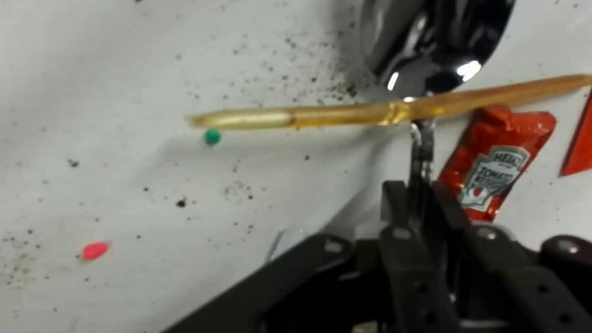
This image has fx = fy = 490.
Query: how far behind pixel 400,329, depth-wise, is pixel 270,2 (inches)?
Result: How much farther pixel 270,2 is than pixel 400,329 from the camera: 1.8 inches.
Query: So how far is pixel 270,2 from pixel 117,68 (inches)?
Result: As the crow flies, pixel 270,2 to pixel 117,68 is 1.7 inches.
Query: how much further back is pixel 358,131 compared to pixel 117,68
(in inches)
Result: The offset in depth of pixel 358,131 relative to pixel 117,68 is 1.6 inches.
